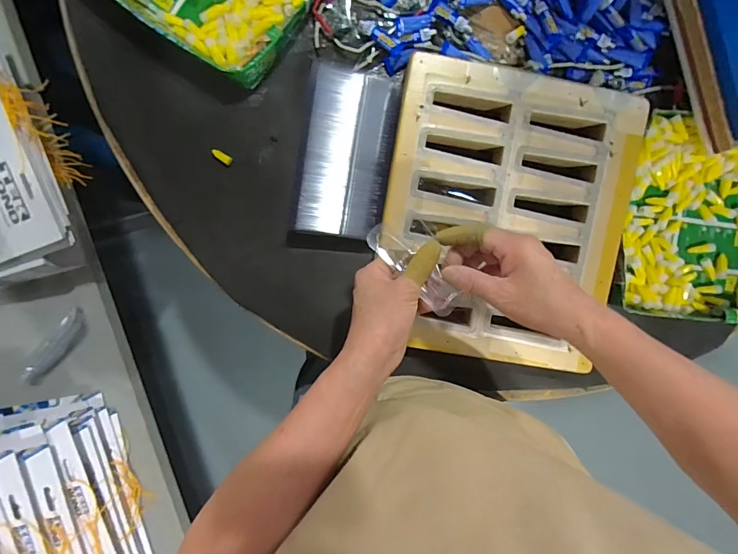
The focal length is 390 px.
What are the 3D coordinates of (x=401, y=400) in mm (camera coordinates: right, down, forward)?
(33, 122, 390)

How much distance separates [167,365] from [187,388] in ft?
0.337

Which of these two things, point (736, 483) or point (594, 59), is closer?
point (736, 483)

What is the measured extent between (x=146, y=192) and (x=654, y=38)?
65.0 centimetres

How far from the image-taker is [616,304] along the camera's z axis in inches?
19.70

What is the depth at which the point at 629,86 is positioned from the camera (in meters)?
0.491

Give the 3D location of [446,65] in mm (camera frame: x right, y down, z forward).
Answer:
(88, -239, 445)

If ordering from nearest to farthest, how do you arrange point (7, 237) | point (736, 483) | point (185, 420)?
point (736, 483), point (7, 237), point (185, 420)

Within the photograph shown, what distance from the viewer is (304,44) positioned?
18.45 inches

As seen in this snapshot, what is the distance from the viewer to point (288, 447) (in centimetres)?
31.7

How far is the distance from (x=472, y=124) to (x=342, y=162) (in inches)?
6.27

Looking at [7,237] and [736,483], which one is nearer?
[736,483]

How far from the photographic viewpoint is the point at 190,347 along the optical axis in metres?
1.278

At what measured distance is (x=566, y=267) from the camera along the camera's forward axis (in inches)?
18.94

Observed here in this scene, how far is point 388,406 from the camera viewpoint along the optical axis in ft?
1.270

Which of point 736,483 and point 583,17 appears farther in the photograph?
point 583,17

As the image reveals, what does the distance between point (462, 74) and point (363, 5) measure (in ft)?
0.473

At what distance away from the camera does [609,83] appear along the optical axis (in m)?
0.488

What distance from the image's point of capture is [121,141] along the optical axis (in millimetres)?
470

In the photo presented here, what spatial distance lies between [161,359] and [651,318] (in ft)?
4.151

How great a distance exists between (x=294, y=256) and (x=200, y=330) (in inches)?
36.58

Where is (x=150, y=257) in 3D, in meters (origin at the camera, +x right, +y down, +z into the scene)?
(-0.658, -0.057, 1.181)

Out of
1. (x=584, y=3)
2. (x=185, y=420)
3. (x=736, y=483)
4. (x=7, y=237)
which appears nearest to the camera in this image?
(x=736, y=483)
